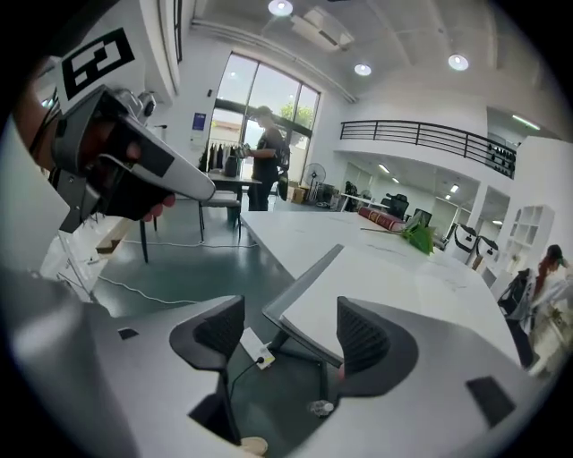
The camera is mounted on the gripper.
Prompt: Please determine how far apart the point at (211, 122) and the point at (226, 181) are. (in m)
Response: 3.28

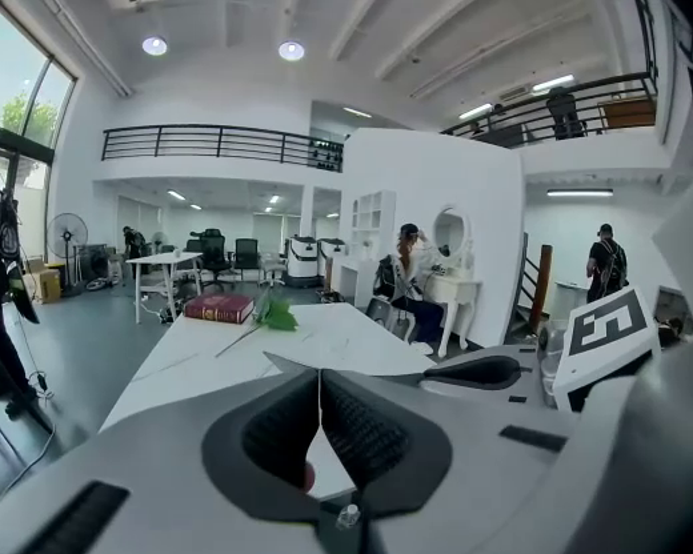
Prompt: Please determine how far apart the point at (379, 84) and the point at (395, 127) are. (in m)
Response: 1.48

